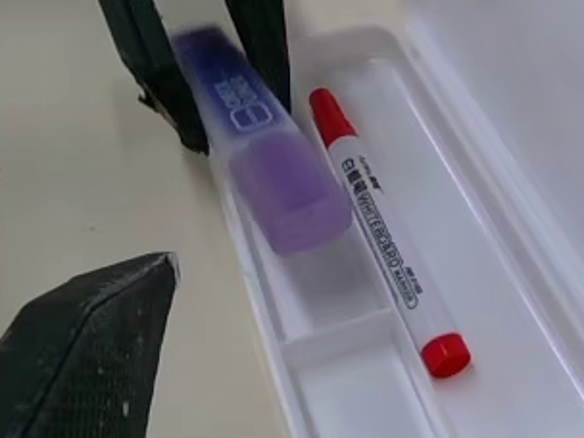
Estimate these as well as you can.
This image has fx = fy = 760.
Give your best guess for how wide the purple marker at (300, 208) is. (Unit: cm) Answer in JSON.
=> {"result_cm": 2.5}
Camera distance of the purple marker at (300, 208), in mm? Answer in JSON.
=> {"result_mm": 220}
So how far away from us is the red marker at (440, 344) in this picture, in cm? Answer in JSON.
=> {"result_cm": 21.9}
